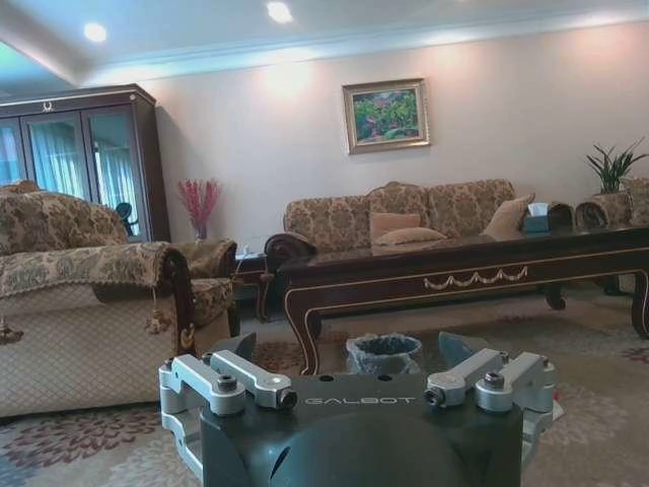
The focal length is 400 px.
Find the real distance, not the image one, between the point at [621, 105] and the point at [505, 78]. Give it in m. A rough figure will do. Roughly 1.2 m
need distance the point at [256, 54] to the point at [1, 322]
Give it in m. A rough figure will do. Roughly 3.2 m
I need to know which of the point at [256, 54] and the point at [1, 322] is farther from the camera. The point at [256, 54]
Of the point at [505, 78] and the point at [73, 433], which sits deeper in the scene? The point at [505, 78]
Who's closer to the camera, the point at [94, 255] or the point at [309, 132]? The point at [94, 255]
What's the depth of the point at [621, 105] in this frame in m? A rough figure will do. Roughly 3.8 m
